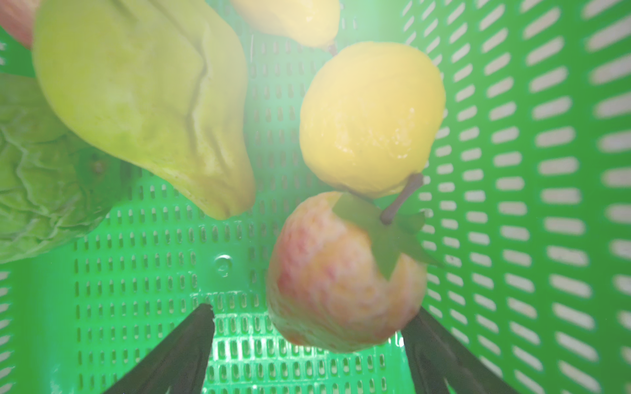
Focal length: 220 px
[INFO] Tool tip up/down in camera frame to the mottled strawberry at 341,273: Up
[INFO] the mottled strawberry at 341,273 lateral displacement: 12 millimeters right
